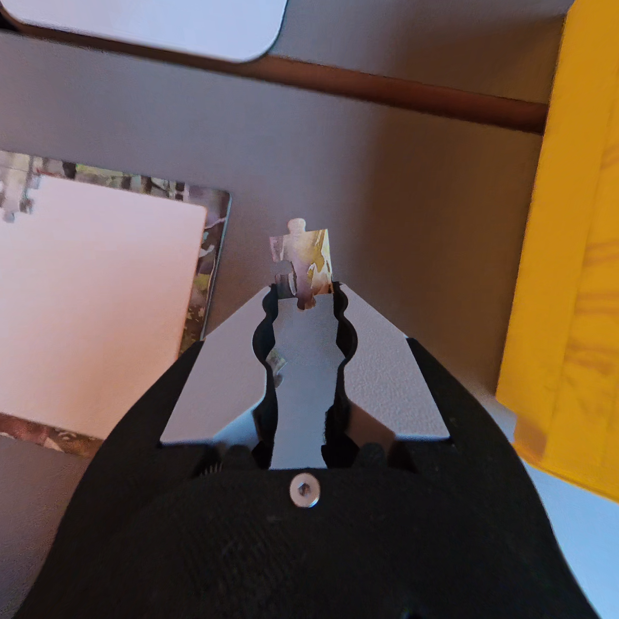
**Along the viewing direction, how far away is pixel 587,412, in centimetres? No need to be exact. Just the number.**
11

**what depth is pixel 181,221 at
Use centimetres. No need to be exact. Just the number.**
19

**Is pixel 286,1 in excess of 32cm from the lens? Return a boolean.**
False

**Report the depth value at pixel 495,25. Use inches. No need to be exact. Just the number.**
7

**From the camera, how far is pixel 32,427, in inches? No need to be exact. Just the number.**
8

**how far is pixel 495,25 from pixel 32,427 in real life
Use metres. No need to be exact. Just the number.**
0.44

